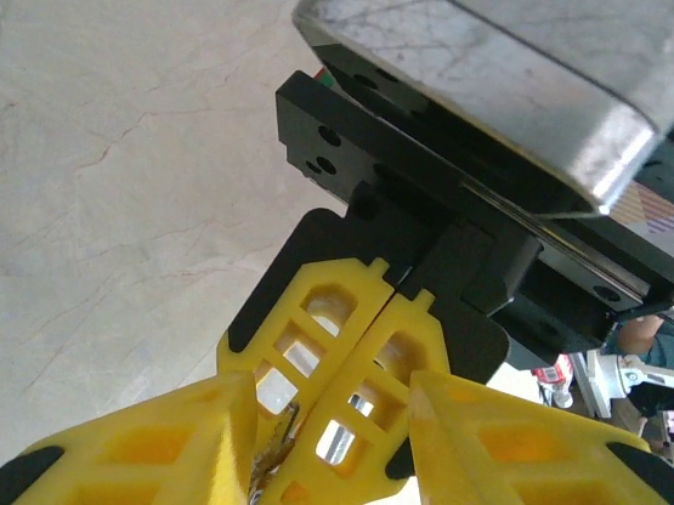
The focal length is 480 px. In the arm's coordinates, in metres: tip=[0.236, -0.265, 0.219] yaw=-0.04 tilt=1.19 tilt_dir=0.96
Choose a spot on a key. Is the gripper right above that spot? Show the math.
Key: pixel (272, 448)
Going straight down, the gripper lands at: (289, 398)
Gap right in the image ≈ 0.004 m
Gap up in the image ≈ -0.010 m
Image right, in the arm's axes = (cos(yaw), sin(yaw)) = (cos(-0.04), sin(-0.04)) = (0.999, -0.040)
Image up, in the arm's axes = (-sin(yaw), cos(yaw)) = (0.040, 0.999)
Move = gap right * image right + gap up * image up = 0.004 * (0.999, -0.040) + (-0.010) * (0.040, 0.999) = (0.004, -0.010) m
Goal = tip + move = (0.236, -0.265) + (0.004, -0.010) = (0.240, -0.275) m
Length of the move = sqrt(0.004^2 + (-0.010)^2) = 0.011 m
Lined up (within 0.02 m)? 0.011 < 0.02, so yes
